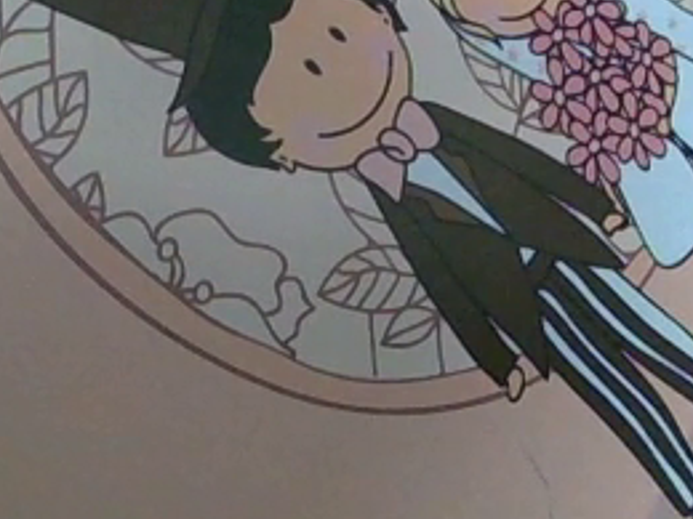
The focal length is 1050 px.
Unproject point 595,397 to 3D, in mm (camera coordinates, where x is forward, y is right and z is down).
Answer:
(141, 32, 18)

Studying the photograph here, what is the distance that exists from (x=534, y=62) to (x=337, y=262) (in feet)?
0.140

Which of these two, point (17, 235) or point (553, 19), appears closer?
point (17, 235)

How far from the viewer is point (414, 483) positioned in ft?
0.419

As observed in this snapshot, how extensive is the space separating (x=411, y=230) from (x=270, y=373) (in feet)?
0.086

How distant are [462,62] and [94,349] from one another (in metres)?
0.062

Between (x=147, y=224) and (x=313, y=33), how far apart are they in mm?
33

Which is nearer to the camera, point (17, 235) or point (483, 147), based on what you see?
point (17, 235)

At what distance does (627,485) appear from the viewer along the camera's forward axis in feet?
0.462

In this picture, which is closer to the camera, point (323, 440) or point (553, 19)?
point (323, 440)

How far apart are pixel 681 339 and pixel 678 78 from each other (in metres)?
0.039

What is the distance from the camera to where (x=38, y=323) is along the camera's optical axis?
4.38 inches

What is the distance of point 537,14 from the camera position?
147mm

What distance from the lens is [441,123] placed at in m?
0.137

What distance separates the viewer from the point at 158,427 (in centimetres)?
11.5

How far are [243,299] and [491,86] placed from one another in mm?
46

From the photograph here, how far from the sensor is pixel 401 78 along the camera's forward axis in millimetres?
136

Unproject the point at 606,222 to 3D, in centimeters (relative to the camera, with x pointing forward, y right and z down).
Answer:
(14.6, 3.6, -0.5)

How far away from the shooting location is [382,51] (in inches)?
5.31

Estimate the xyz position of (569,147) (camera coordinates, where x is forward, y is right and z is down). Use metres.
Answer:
(0.146, 0.031, -0.016)

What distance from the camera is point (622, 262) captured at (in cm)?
14.6
